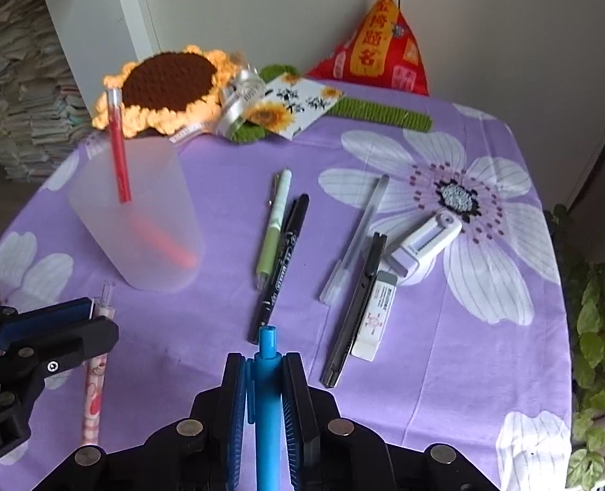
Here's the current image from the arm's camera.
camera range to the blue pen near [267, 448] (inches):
4
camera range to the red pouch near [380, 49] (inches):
18
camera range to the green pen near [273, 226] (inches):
11
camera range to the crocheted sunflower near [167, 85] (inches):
13
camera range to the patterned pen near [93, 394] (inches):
5
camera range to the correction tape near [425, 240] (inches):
10
